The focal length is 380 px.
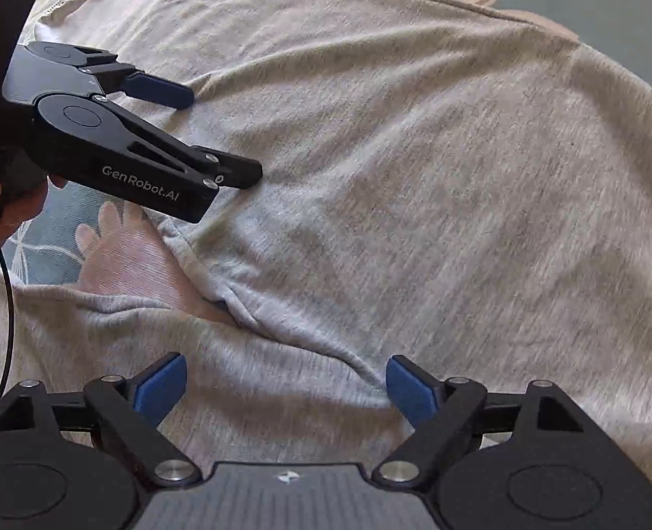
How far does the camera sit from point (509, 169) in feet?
0.56

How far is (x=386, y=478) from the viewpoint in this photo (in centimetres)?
5.5

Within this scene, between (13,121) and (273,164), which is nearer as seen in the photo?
(13,121)

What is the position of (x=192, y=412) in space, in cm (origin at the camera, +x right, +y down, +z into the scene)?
(-6.2, 6.9, 16.2)

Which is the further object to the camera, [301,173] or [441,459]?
[301,173]

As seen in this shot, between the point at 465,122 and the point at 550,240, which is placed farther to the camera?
the point at 465,122

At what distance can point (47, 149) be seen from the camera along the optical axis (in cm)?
10.2

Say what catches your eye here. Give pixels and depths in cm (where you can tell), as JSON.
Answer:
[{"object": "pink hand-shaped motif", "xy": [121, 247], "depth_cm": 20.9}, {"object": "thin black cable", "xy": [11, 329]}]

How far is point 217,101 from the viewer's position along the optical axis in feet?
0.76

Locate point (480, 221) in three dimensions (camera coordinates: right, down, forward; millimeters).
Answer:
(73, -20, 168)

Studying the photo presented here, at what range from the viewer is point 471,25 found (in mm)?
207

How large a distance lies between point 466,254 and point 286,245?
0.08m

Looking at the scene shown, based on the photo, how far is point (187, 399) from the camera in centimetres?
16.4

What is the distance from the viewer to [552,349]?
0.465 feet

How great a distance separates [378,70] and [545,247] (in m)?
0.14

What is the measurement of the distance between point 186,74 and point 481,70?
8.12 inches

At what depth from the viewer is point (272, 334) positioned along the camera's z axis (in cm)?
16.4

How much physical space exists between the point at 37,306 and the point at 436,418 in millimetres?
249
